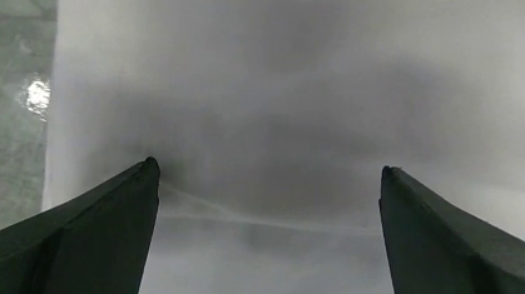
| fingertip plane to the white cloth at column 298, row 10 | 3.8 centimeters |
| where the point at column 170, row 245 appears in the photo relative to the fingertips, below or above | below |
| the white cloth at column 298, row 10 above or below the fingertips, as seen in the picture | above |
